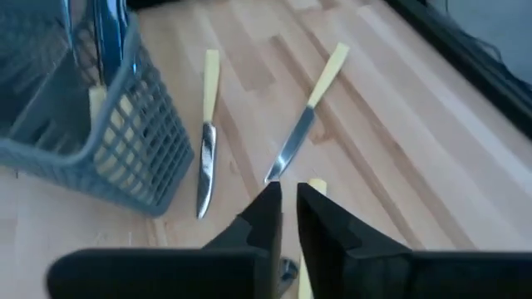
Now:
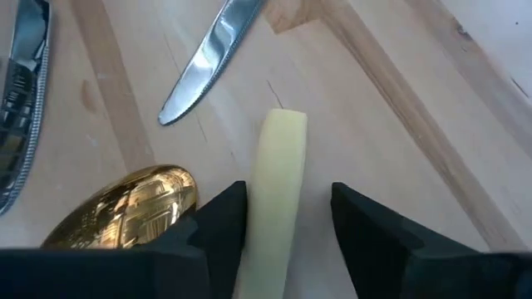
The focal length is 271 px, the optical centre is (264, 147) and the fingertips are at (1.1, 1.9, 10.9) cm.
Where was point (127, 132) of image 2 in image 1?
[250, 185]
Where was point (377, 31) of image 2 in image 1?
[359, 144]
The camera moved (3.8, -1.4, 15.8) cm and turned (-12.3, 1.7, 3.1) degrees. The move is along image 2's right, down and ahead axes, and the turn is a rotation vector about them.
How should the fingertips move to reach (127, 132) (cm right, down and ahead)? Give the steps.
In image 1: (250, 185)
Lens distortion: small
Without the rotation = (250, 185) rotated by (12.3, -1.7, -3.1) degrees = (243, 127)
Shift in x = 243 - 127 = 116 px
Pixels from centre = 243 - 264 = -21 px
Depth = (focal length * move right - pixels from centre * move ahead) / shift = (271 * 3.8 - (-21) * 15.8) / 116 = (1029.8 - (-331.8)) / 116 = 1361.6 / 116 = 11.7 cm
Right of the camera = (x - centre x) * depth / focal length = (127 - 264) * 11.7 / 271 = -5.9 cm
Down from the camera = (y - centre y) * depth / focal length = (132 - 147) * 11.7 / 271 = -0.6 cm
Offset = (right, down, depth) - fingertips = (-5.9, -0.6, 11.7) - (1.1, 1.9, 10.9) = (-7.0, -2.5, 0.8) cm
Would the fingertips close on that exact spot? no
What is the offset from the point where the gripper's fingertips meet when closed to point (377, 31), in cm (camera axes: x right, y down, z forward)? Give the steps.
In image 1: (359, 144)
Lens distortion: small
Without the rotation = (359, 144) rotated by (12.3, -1.7, -3.1) degrees = (351, 80)
Shift in y = 80 - 31 = 49 px
Pixels from centre = 80 - 147 = -67 px
Depth = (focal length * move down - pixels from centre * move ahead) / shift = (271 * (-1.4) - (-67) * 15.8) / 49 = (-379.4 - (-1058.6)) / 49 = 679.2 / 49 = 13.9 cm
Right of the camera = (x - centre x) * depth / focal length = (377 - 264) * 13.9 / 271 = 5.8 cm
Down from the camera = (y - centre y) * depth / focal length = (31 - 147) * 13.9 / 271 = -5.9 cm
Offset = (right, down, depth) - fingertips = (5.8, -5.9, 13.9) - (1.1, 1.9, 10.9) = (4.7, -7.8, 3.0) cm
Would the fingertips close on that exact spot? no
